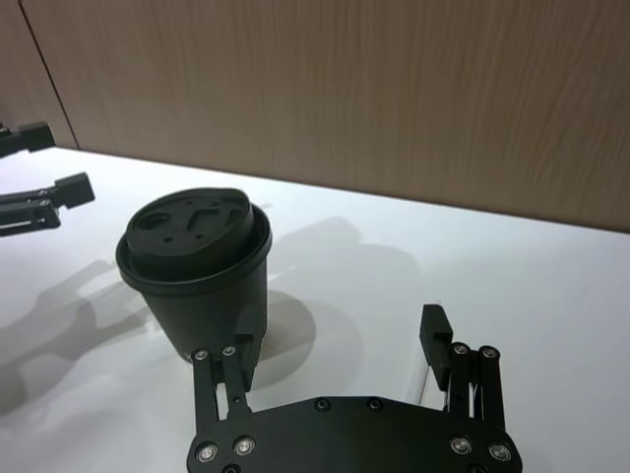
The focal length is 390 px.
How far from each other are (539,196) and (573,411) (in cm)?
20.5

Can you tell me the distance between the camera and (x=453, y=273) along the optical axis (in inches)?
13.76

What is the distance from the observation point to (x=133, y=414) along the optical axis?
0.244 m

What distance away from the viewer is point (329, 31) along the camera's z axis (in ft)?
1.184

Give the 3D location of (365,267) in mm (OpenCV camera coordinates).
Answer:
(45, 29, 359)

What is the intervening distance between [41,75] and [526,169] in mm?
627

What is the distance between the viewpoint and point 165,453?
0.734ft

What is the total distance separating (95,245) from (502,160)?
419 millimetres

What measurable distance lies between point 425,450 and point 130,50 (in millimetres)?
515

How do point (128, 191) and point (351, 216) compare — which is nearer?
point (351, 216)

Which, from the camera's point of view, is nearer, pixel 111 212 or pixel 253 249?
pixel 253 249

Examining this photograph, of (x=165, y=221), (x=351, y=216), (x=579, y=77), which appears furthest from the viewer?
(x=351, y=216)

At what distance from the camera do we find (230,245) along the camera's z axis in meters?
0.214

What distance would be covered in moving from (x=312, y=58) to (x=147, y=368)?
312 millimetres

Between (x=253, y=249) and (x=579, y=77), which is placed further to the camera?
(x=579, y=77)

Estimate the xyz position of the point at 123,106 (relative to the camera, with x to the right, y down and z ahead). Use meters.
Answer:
(-0.256, -0.171, 0.508)

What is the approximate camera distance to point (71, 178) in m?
0.244

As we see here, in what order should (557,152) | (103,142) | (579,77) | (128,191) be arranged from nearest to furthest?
(579,77) < (557,152) < (128,191) < (103,142)

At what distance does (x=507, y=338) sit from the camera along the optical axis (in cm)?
28.8

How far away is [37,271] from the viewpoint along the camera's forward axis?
371mm

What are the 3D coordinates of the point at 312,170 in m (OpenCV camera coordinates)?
(-0.005, -0.077, 0.454)

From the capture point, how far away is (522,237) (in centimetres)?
38.9

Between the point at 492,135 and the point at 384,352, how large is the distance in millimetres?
225
